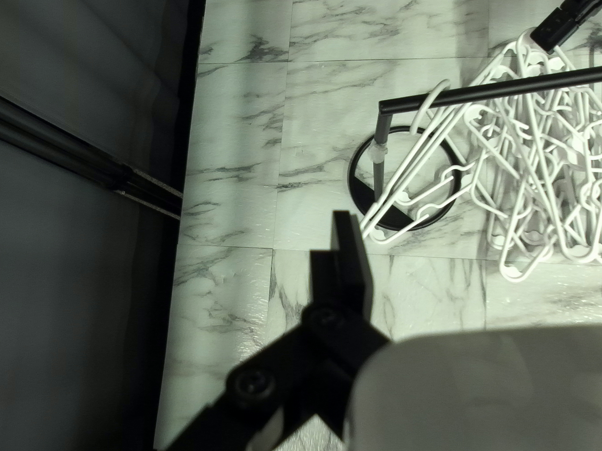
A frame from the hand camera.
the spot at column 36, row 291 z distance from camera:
23.1 in
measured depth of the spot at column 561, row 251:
24.9 in
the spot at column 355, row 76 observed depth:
28.9 in
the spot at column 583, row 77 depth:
12.1 in
